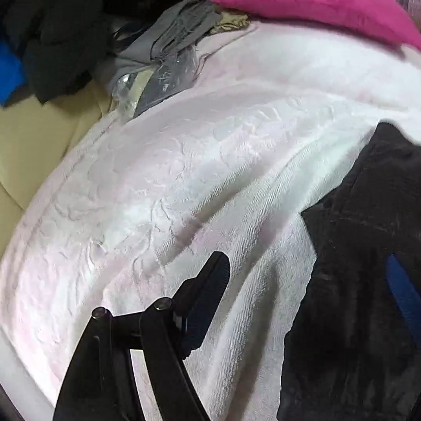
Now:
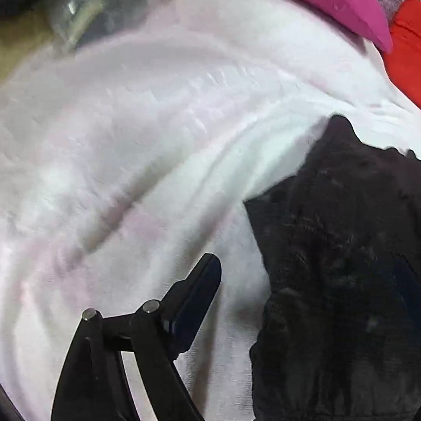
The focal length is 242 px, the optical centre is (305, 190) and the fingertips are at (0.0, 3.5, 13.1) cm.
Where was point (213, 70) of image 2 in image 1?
[265, 107]
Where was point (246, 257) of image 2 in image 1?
[302, 262]
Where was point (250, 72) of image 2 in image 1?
[300, 102]
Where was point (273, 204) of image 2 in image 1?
[325, 209]
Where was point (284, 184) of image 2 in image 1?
[334, 191]
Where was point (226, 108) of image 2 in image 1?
[278, 137]
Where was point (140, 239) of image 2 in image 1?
[208, 251]
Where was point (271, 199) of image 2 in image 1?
[323, 207]
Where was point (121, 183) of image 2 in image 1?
[190, 208]
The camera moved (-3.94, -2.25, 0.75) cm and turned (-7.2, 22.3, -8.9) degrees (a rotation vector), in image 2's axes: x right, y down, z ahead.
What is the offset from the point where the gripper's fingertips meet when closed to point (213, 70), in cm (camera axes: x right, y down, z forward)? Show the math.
In image 1: (265, 107)
Lens distortion: too large to triangulate
Depth ≈ 26.4 cm
Right of the camera ≈ -11.7 cm
Down from the camera ≈ -15.3 cm
From the fingertips = (right, down, depth) - fingertips = (-11.7, -15.3, 26.4) - (0.0, 3.5, 13.1) = (-11.7, -18.8, 13.3) cm
Between the fingers? no
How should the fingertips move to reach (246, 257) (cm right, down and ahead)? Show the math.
In image 1: (302, 262)
Lens distortion: small
With the camera's turn undone = (302, 262) rotated by (7.2, -22.3, 8.9) degrees = (194, 226)
Parallax in x = 194 - 246 = -52 px
Pixels from centre = 194 - 305 = -111 px
Depth = (focal length · move right - pixels from centre · move ahead) / parallax = (242 · (-3.94) - (-111) · 0.75) / (-52) = (-953.48 - (-83.25)) / (-52) = -870.23 / (-52) = 16.7 cm
Right of the camera ≈ -4.3 cm
Down from the camera ≈ 4.9 cm
From the fingertips = (right, down, depth) - fingertips = (-4.3, 4.9, 16.7) - (0.0, 3.5, 13.1) = (-4.3, 1.4, 3.6) cm
Between the fingers? no
